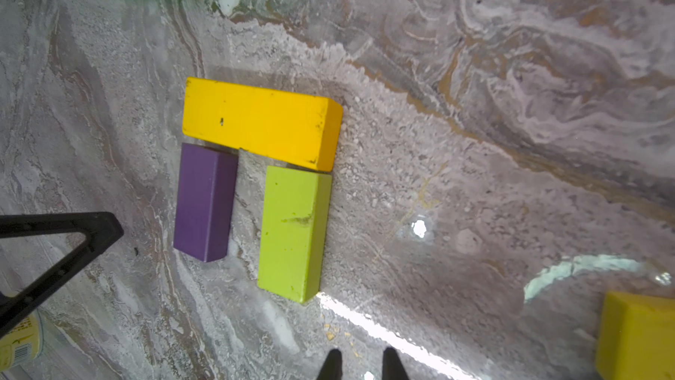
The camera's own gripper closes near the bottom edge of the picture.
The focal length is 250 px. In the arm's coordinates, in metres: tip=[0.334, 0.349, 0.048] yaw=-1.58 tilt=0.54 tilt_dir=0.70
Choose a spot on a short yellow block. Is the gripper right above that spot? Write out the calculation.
Short yellow block: at (282, 125)
Spot straight below the gripper: (384, 325)
Offset right in the image ≈ -0.045 m
Offset up in the image ≈ 0.091 m
Image right, in the arm's axes = (cos(yaw), sin(yaw)) = (cos(-1.58), sin(-1.58)) = (-0.009, -1.000)
Image up, in the arm's axes = (-sin(yaw), cos(yaw)) = (1.000, -0.009)
Move = offset right × image right + offset up × image up = -0.045 × (-0.009, -1.000) + 0.091 × (1.000, -0.009) = (0.091, 0.044) m
Target = tip + move = (0.334, 0.349) + (0.091, 0.044) = (0.425, 0.393) m
Length of the move = √(0.091² + 0.044²) = 0.101 m
Lined up (within 0.02 m)? 0.101 ≥ 0.02, so no
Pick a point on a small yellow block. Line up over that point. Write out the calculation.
Small yellow block: at (656, 353)
Spot straight below the gripper: (384, 325)
Offset right in the image ≈ 0.091 m
Offset up in the image ≈ 0.014 m (measured parallel to the ground, though from here the point appears below the landing spot)
Image right, in the arm's axes = (cos(yaw), sin(yaw)) = (cos(-1.58), sin(-1.58)) = (-0.009, -1.000)
Image up, in the arm's axes = (-sin(yaw), cos(yaw)) = (1.000, -0.009)
Move = offset right × image right + offset up × image up = 0.091 × (-0.009, -1.000) + 0.014 × (1.000, -0.009) = (0.013, -0.091) m
Target = tip + move = (0.334, 0.349) + (0.013, -0.091) = (0.347, 0.258) m
Length of the move = √(0.013² + (-0.091)²) = 0.092 m
Lined up to begin with (within 0.02 m)? 0.092 ≥ 0.02, so no
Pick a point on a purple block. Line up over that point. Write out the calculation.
Purple block: at (208, 167)
Spot straight below the gripper: (384, 325)
Offset right in the image ≈ -0.097 m
Offset up in the image ≈ 0.075 m
Image right, in the arm's axes = (cos(yaw), sin(yaw)) = (cos(-1.58), sin(-1.58)) = (-0.009, -1.000)
Image up, in the arm's axes = (-sin(yaw), cos(yaw)) = (1.000, -0.009)
Move = offset right × image right + offset up × image up = -0.097 × (-0.009, -1.000) + 0.075 × (1.000, -0.009) = (0.076, 0.096) m
Target = tip + move = (0.334, 0.349) + (0.076, 0.096) = (0.410, 0.445) m
Length of the move = √(0.076² + 0.096²) = 0.122 m
Lined up to begin with (within 0.02 m)? 0.122 ≥ 0.02, so no
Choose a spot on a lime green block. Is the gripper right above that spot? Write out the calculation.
Lime green block: at (297, 191)
Spot straight below the gripper: (384, 325)
Offset right in the image ≈ -0.039 m
Offset up in the image ≈ 0.063 m
Image right, in the arm's axes = (cos(yaw), sin(yaw)) = (cos(-1.58), sin(-1.58)) = (-0.009, -1.000)
Image up, in the arm's axes = (-sin(yaw), cos(yaw)) = (1.000, -0.009)
Move = offset right × image right + offset up × image up = -0.039 × (-0.009, -1.000) + 0.063 × (1.000, -0.009) = (0.063, 0.038) m
Target = tip + move = (0.334, 0.349) + (0.063, 0.038) = (0.397, 0.387) m
Length of the move = √(0.063² + 0.038²) = 0.074 m
Lined up (within 0.02 m)? 0.074 ≥ 0.02, so no
